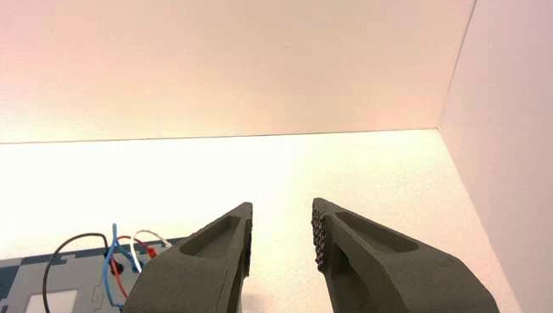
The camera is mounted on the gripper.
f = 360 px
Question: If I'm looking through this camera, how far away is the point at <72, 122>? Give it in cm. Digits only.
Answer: 62.6

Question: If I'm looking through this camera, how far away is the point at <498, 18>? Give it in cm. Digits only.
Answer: 44.9

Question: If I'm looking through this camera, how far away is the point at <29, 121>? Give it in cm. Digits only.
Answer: 62.3

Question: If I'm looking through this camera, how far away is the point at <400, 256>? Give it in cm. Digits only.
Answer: 8.9

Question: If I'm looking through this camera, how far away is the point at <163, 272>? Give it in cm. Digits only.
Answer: 7.8

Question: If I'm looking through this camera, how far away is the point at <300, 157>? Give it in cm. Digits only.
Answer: 61.3

